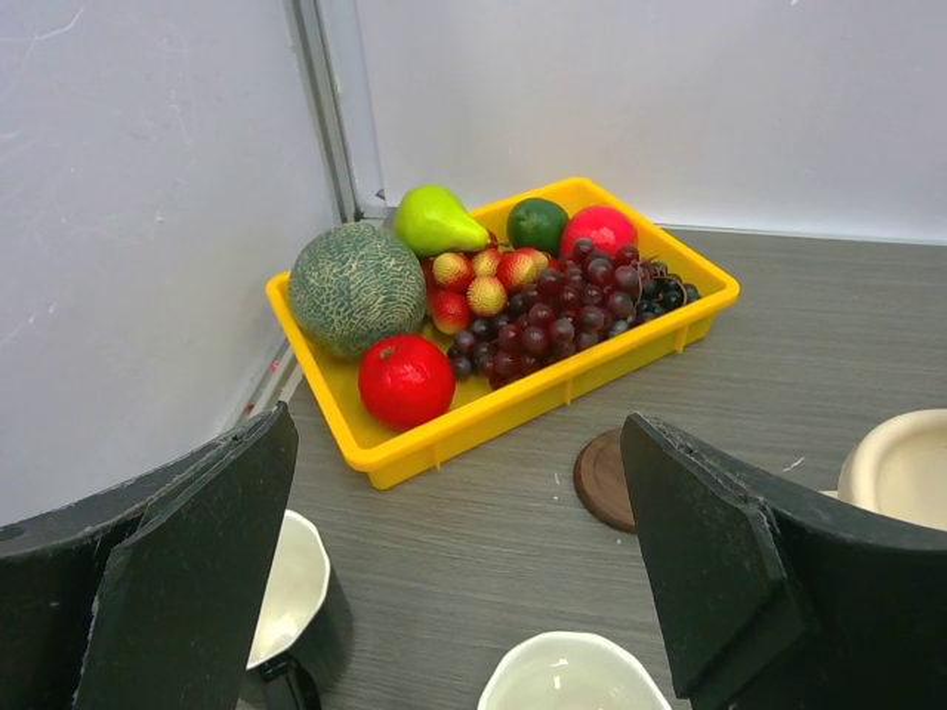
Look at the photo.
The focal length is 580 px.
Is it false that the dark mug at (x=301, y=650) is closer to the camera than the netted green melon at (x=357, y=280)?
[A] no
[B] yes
[A]
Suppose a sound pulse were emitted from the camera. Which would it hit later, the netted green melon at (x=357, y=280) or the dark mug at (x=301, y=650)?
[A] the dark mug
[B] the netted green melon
[B]
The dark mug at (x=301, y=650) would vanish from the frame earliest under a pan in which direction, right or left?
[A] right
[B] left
[A]
